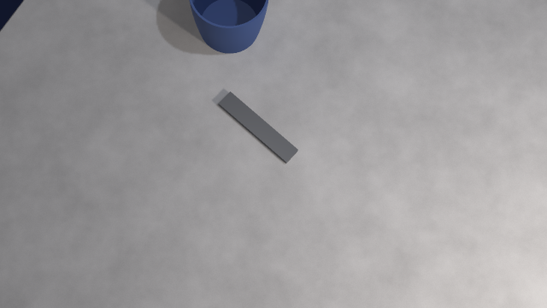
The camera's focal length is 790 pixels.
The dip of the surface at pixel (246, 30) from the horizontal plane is 87°.
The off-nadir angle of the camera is 18°.
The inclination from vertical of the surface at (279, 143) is 90°.
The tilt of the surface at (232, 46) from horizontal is 82°.
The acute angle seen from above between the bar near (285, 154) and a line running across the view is 42°.
